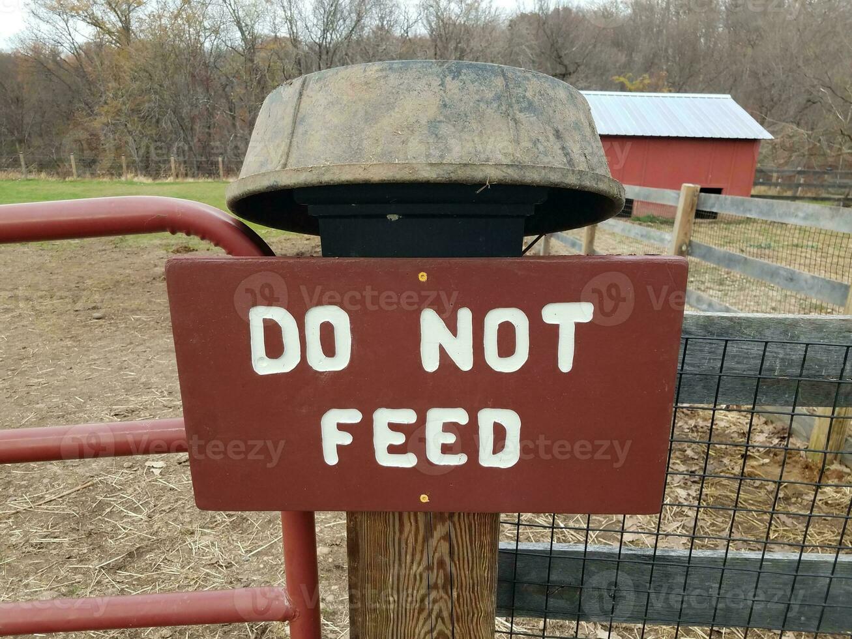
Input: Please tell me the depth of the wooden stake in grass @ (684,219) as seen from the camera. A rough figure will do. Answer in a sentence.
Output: The camera is separated from the wooden stake in grass @ (684,219) by 362 cm.
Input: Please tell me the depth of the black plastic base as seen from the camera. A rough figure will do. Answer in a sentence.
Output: The camera is separated from the black plastic base by 65 cm.
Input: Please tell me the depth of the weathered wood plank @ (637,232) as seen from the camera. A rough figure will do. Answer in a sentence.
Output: The camera is separated from the weathered wood plank @ (637,232) by 445 cm.
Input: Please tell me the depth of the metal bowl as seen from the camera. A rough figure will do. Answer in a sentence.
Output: The camera is separated from the metal bowl by 57 cm.
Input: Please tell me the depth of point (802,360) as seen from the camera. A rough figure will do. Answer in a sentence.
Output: The camera is separated from point (802,360) by 108 cm.
